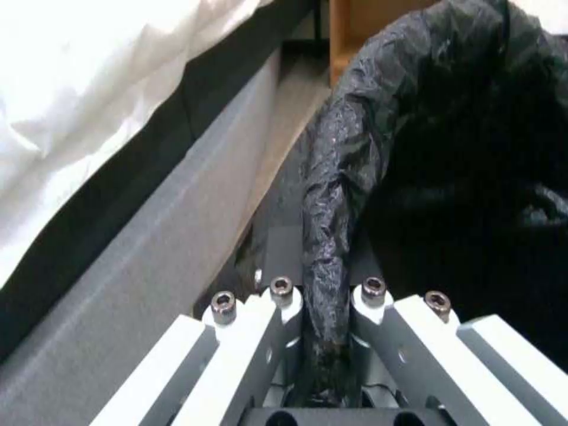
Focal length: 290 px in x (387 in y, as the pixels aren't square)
- depth at point [361, 27]: 1201 mm
- less depth (point [281, 109] vs point [89, 397]): Point [89, 397]
- depth reading for point [398, 206]: 184 mm
- lens-to-point [529, 59] distance: 140 mm
- point [139, 185] depth estimate: 403 mm
- point [193, 21] z distance from camera: 380 mm
